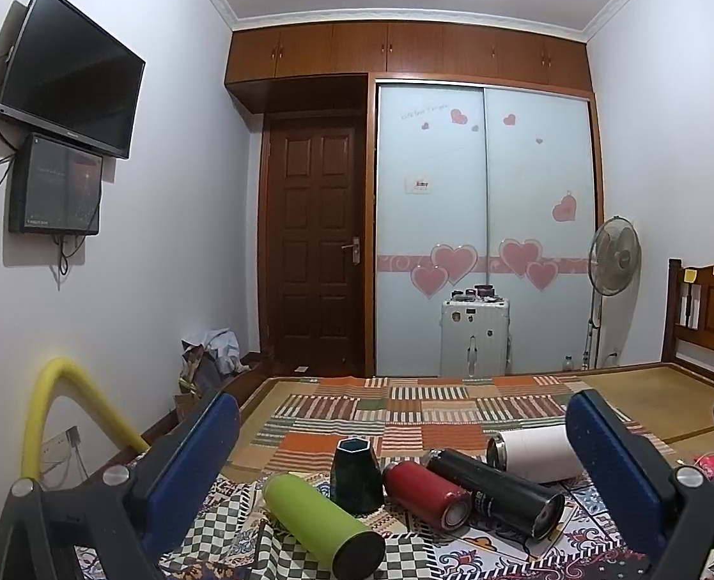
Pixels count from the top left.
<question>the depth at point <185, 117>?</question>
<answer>I'd say 186.6cm.</answer>
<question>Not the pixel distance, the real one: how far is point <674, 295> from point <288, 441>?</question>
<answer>Straight line: 176.1cm.</answer>
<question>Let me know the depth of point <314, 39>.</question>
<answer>Its depth is about 223.3cm.</answer>
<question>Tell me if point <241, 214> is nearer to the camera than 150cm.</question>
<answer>No.</answer>
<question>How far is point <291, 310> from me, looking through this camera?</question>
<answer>Maybe 304.0cm.</answer>
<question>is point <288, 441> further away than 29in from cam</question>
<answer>Yes.</answer>
